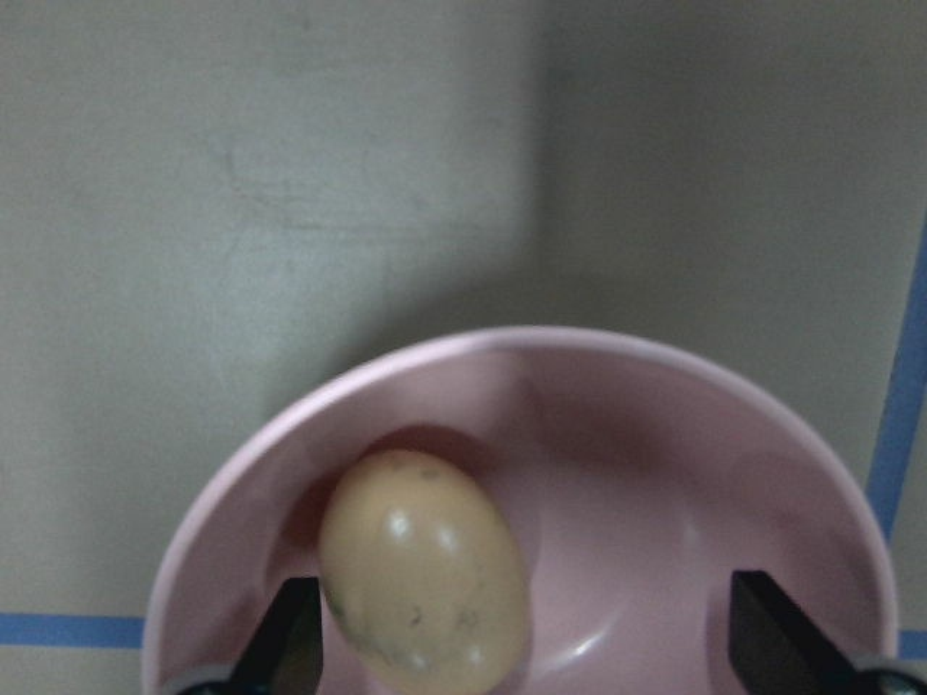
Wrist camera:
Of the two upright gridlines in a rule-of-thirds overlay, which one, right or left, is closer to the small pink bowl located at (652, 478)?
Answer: right
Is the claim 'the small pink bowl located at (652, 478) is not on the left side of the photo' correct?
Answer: yes
